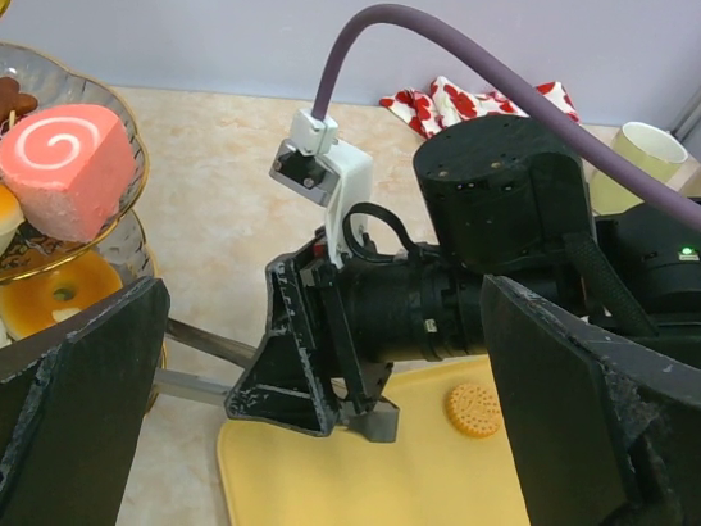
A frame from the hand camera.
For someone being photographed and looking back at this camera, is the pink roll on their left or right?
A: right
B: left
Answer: A
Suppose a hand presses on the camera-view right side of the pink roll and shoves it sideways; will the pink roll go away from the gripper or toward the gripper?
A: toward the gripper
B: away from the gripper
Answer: B
